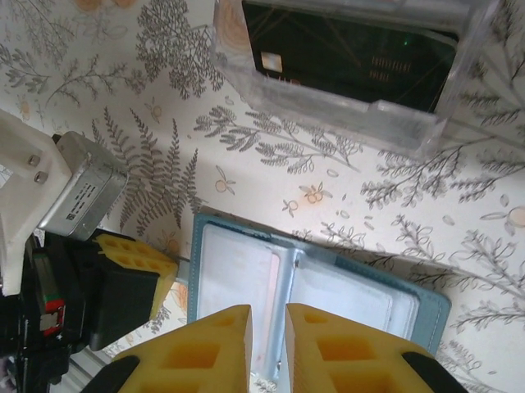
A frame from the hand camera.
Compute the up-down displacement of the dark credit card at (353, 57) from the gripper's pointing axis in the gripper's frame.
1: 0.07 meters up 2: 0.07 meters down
1

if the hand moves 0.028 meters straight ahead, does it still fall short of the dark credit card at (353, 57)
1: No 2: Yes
2

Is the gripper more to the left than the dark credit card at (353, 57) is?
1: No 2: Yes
2

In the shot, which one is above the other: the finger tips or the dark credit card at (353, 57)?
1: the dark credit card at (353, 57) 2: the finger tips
1

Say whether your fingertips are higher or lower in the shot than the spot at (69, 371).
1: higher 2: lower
1

